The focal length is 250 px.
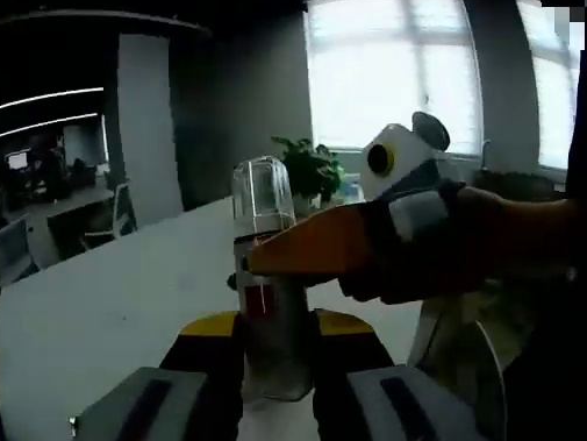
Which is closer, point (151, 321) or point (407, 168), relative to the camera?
point (407, 168)

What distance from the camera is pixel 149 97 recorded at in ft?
7.599

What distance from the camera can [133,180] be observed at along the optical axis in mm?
2430

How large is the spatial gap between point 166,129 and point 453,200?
324.7cm

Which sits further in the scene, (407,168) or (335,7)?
(335,7)

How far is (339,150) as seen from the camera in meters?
2.456

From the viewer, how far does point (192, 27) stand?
7.161 feet

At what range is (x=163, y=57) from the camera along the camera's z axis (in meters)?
2.268

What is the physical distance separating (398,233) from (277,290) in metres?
0.058

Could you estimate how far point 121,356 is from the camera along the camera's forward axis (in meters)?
0.369

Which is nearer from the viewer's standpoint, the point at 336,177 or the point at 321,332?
the point at 321,332

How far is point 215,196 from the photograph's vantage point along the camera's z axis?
3.499 metres

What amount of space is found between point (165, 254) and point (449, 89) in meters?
2.455

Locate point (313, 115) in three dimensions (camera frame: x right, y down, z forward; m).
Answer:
(0.222, -1.103, 2.442)

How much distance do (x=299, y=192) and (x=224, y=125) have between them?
8.004 feet

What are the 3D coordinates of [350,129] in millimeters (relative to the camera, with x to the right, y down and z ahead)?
(591, -909, 2338)

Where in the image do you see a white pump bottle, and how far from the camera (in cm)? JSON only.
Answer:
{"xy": [280, 346], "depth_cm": 9.8}

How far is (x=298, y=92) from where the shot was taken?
7.884 ft

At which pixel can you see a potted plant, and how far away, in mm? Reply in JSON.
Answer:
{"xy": [312, 166], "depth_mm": 1013}
